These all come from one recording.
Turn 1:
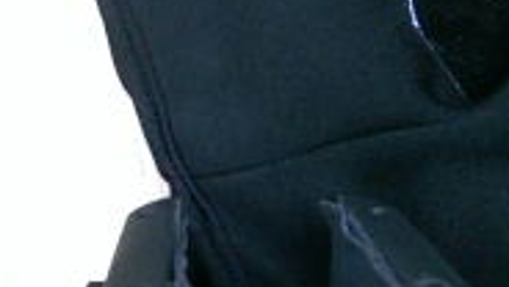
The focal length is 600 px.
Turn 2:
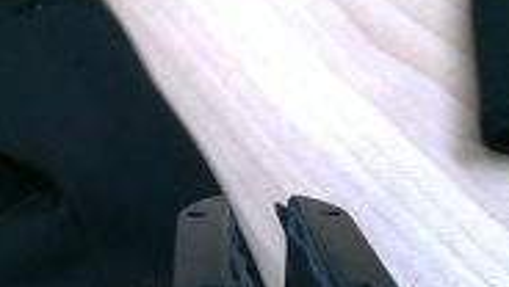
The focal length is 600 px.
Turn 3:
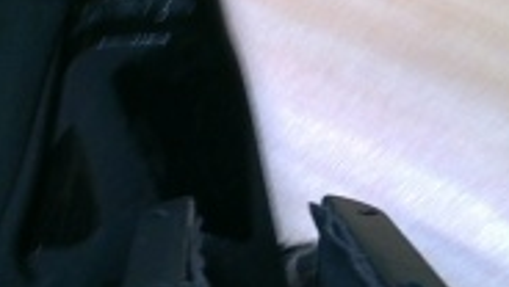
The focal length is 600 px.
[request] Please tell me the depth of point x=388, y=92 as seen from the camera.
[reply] 5.6 inches
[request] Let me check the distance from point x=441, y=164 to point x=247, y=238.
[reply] 2.0 inches
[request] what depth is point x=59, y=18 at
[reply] 5.3 inches
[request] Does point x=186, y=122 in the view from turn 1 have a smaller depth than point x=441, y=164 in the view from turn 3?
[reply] Yes
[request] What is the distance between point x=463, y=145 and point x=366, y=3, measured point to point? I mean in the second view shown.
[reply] 2.0 inches
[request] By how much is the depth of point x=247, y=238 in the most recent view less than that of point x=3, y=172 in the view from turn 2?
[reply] 1.3 inches
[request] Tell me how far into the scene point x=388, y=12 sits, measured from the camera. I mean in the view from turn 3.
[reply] 6.0 inches
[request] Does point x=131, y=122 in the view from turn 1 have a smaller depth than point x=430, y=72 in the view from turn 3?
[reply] Yes
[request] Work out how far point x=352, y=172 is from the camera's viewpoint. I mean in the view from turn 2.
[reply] 6.5 inches
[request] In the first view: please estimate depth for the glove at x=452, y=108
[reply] 4.4 inches
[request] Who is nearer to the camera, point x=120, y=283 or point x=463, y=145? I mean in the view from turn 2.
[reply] Point x=120, y=283
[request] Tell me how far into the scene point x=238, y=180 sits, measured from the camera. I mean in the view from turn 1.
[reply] 4.0 inches
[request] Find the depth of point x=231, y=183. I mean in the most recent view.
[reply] 4.6 inches
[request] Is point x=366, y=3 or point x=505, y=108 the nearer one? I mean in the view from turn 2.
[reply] Point x=505, y=108
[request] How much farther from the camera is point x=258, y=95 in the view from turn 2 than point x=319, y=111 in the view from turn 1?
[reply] 2.6 inches
